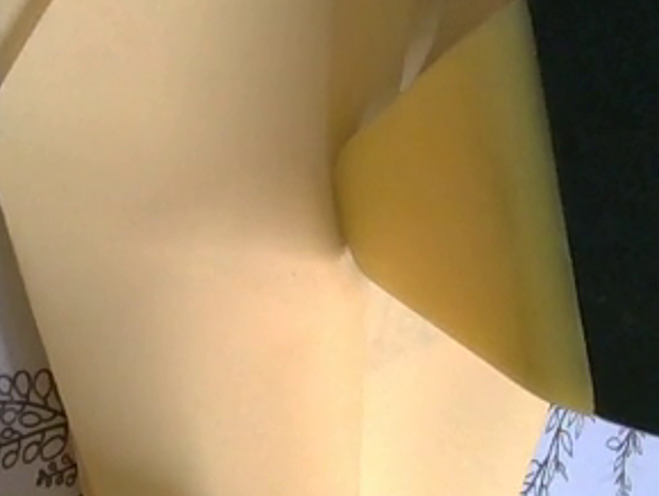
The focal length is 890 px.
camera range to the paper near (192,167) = 93 mm
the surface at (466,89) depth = 77 mm
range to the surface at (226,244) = 96 mm
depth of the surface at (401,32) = 119 mm
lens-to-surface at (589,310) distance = 71 mm
